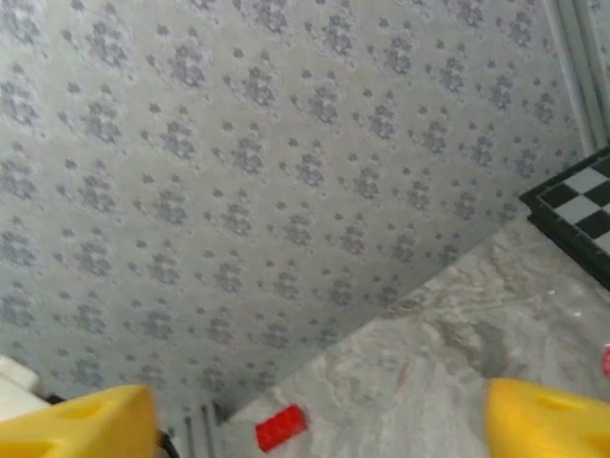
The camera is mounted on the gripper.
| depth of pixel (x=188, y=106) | 60.0cm |
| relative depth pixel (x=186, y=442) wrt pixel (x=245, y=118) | 12.3cm |
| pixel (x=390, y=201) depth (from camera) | 73.4cm |
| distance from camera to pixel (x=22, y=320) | 65.1cm |
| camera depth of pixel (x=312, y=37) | 60.8cm |
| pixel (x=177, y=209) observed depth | 64.8cm |
